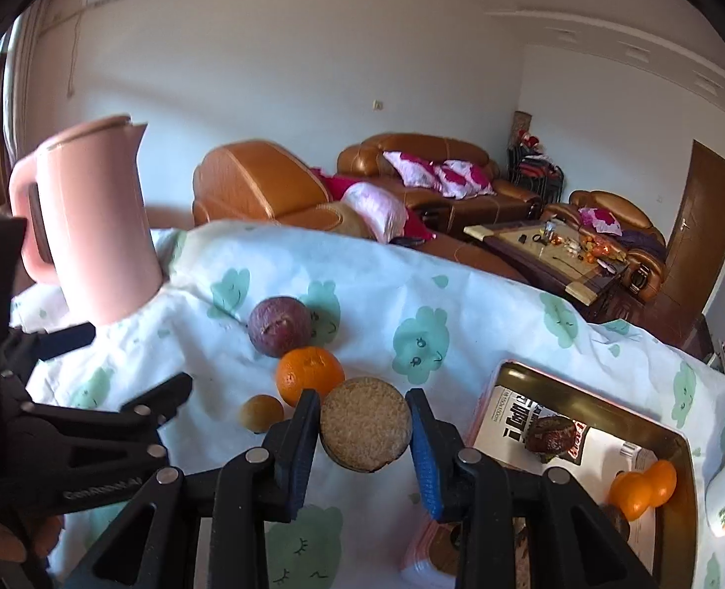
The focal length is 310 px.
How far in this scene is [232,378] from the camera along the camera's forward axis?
0.221 m

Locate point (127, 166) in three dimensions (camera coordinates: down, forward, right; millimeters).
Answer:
(-141, 228, -243)

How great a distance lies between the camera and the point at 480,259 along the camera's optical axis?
135.5 centimetres

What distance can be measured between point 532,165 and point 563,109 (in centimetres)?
114.5

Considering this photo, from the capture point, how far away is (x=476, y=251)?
56.36 inches

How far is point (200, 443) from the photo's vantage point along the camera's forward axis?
167mm

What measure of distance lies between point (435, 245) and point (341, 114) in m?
1.654

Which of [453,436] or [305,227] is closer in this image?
[453,436]

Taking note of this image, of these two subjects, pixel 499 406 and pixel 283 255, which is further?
pixel 283 255

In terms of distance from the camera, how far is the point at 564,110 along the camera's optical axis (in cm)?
292.1

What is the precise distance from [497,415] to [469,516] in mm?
170

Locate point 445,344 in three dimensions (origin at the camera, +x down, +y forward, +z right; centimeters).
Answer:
(4.0, 23.7, 6.7)

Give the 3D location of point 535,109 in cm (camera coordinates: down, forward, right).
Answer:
(-271.0, 326.0, 245.6)

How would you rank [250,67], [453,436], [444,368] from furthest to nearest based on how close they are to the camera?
[250,67] → [444,368] → [453,436]

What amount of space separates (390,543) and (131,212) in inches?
14.67

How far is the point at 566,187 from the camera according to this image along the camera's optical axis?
3.312 metres

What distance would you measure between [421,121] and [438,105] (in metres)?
0.328

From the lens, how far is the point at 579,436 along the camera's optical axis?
17.6cm

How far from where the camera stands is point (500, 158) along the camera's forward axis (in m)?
3.686

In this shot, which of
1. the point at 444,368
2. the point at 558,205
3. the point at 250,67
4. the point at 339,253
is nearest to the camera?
the point at 444,368

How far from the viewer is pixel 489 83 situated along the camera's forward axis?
9.727 feet

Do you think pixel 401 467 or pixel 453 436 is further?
pixel 401 467

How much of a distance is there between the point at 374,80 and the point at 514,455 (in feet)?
9.603
